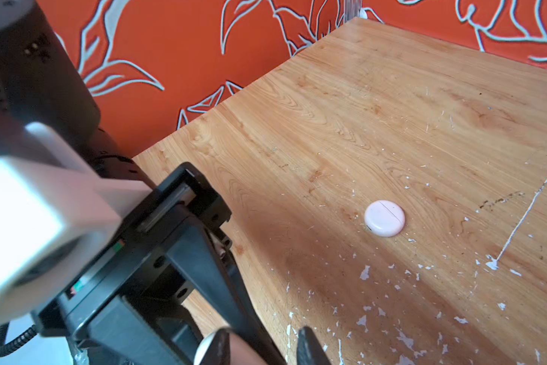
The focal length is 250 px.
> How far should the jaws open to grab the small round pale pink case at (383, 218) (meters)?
I'd say 0.052 m.
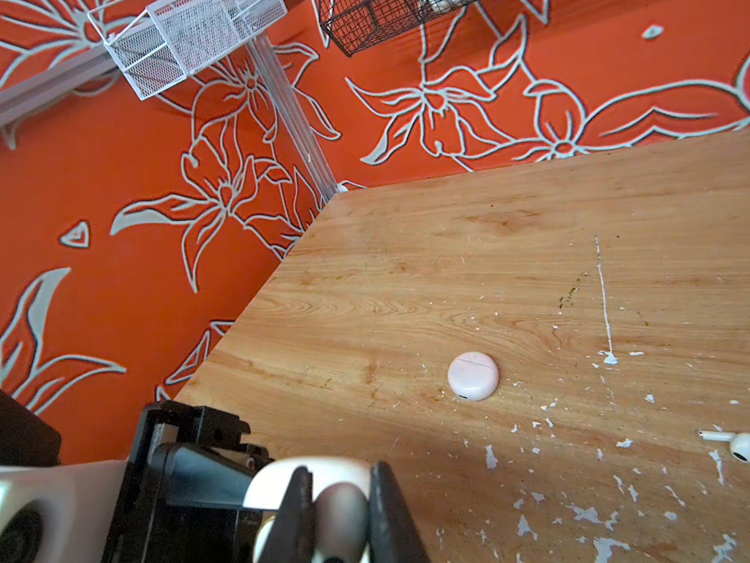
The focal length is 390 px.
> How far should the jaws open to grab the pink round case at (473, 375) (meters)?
I'd say 0.050 m.
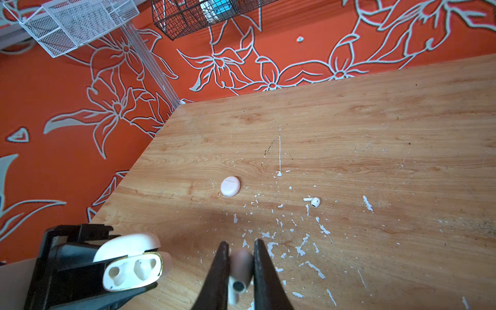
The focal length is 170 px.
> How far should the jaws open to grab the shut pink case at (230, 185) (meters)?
I'd say 0.050 m.
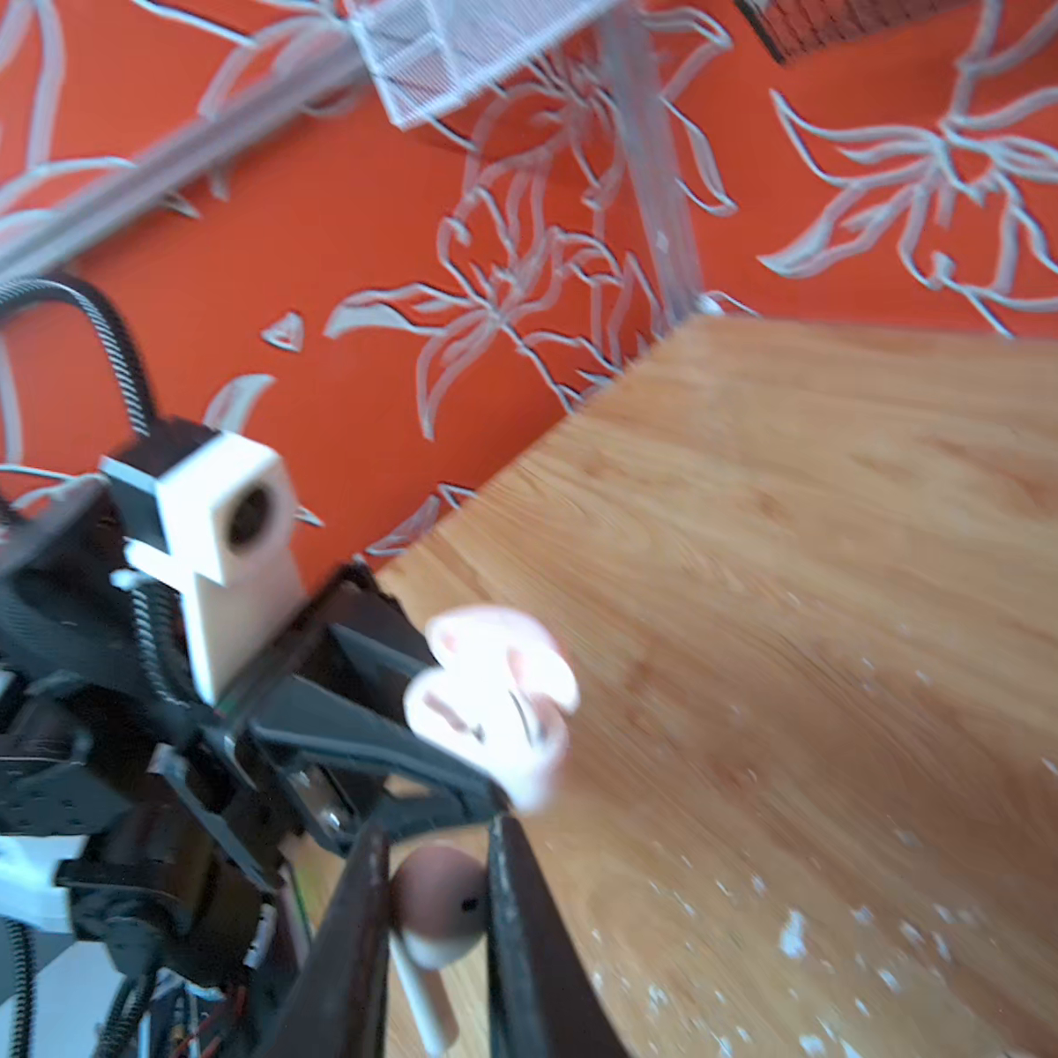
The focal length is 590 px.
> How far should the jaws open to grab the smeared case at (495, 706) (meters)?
I'd say 0.046 m.
